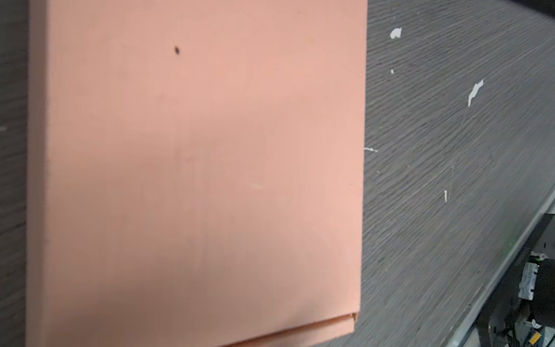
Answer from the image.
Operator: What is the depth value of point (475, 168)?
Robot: 11.4 in
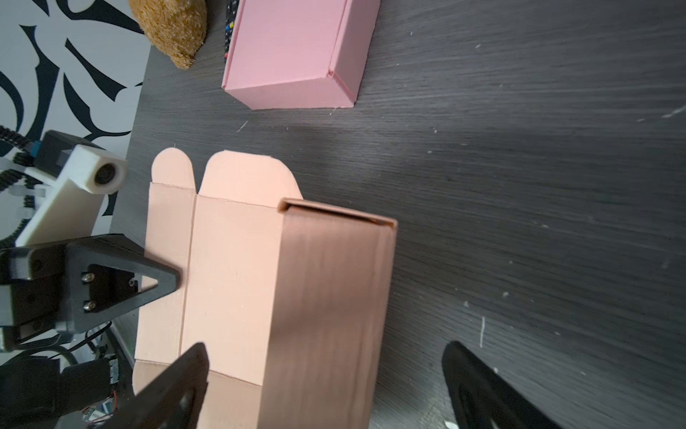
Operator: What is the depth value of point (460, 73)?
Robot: 6.6 in
